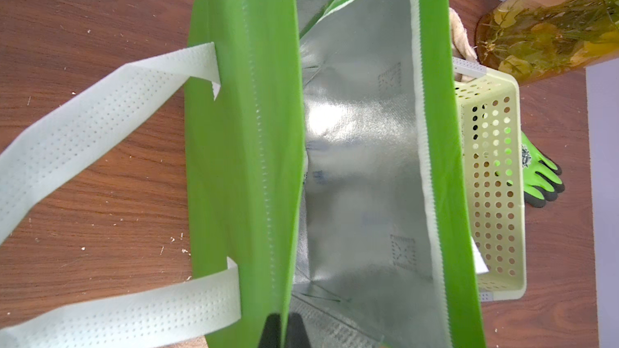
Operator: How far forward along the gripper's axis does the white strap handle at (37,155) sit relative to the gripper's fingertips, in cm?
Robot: 2.6 centimeters
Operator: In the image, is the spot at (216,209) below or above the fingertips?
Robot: Above
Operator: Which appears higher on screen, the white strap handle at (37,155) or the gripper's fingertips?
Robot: The white strap handle at (37,155)
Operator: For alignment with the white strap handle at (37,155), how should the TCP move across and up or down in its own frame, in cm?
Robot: Left: 8.5 centimeters and up: 4.6 centimeters
